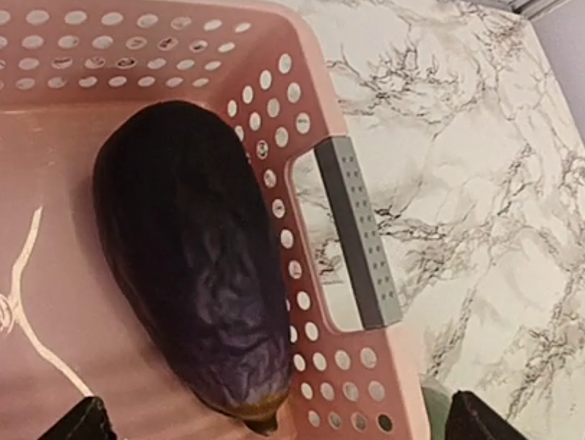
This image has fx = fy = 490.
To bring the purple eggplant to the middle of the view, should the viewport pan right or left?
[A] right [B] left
[B] left
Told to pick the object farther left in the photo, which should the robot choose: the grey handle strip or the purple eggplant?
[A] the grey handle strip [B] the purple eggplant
[B] the purple eggplant
